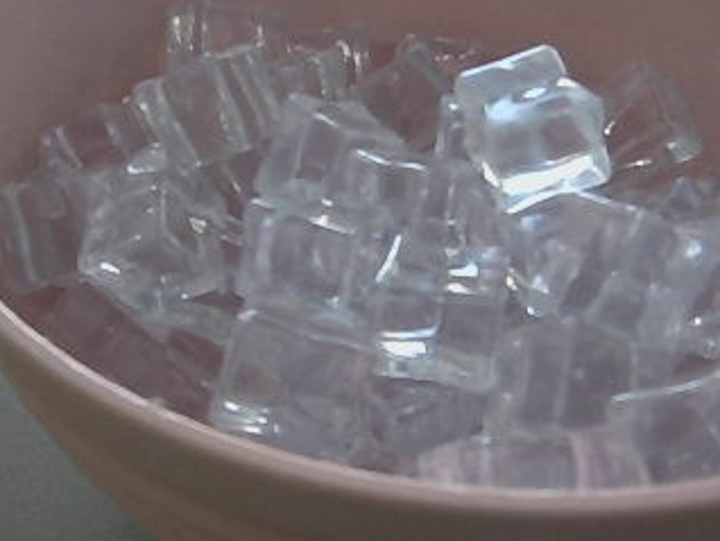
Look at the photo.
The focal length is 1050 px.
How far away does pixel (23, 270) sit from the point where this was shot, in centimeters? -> 20
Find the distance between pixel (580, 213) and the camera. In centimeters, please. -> 20
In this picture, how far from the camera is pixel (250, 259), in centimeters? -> 20
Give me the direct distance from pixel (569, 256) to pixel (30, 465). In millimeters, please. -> 132
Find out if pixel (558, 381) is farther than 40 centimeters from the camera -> no
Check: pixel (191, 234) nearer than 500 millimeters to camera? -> yes
